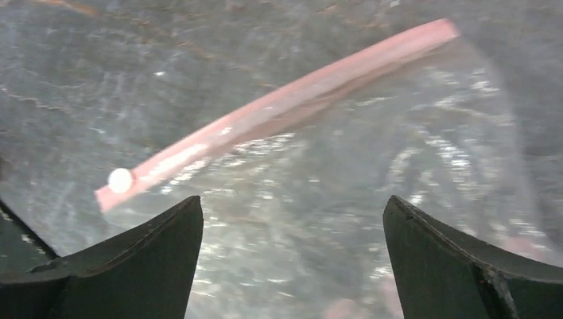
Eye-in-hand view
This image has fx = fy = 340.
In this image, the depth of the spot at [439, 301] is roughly 8.9 cm.
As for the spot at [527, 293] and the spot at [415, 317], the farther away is the spot at [415, 317].
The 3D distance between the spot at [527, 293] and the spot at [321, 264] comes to 18.2 cm.
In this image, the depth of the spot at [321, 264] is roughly 23.0 cm.
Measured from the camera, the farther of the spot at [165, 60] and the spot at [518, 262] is the spot at [165, 60].
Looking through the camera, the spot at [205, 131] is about 22.8 cm away.
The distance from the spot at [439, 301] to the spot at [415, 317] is 2.2 cm.
